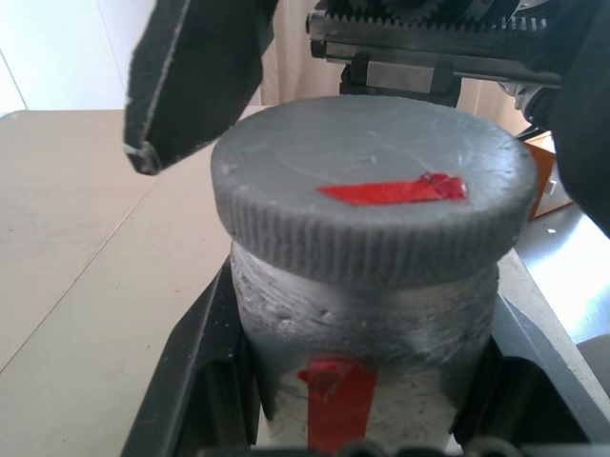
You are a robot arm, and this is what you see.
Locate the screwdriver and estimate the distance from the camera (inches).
There isn't a screwdriver in this view.

Give me the range from the camera to the jar located at (367, 333). Answer in a sentence.
The jar located at (367, 333) appears at a camera distance of 2.1 inches.

